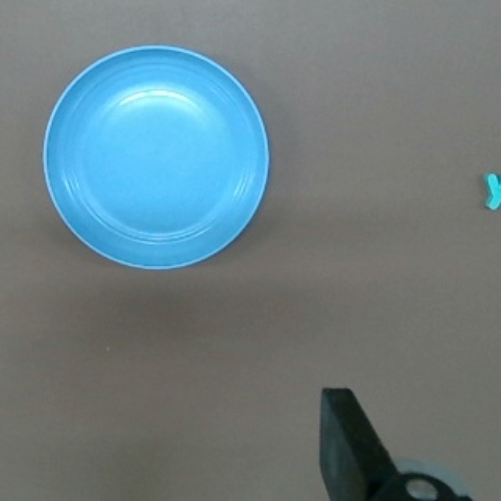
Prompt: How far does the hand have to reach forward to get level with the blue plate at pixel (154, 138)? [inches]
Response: ~15.3 inches

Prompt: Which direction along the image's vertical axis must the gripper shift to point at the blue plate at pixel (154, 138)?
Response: Up

